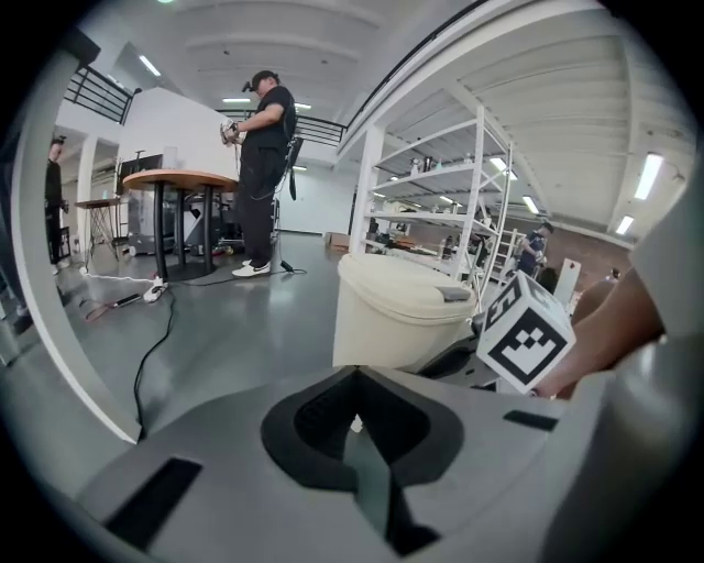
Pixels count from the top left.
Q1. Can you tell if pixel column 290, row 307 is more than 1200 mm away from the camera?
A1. nope

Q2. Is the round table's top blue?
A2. No, it's orange-brown.

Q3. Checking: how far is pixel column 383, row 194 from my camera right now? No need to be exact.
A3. 2599 mm

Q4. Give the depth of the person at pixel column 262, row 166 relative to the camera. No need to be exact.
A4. 883 mm

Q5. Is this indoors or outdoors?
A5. Indoors

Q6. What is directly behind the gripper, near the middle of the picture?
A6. It is a cream-coloured bin with a lid.

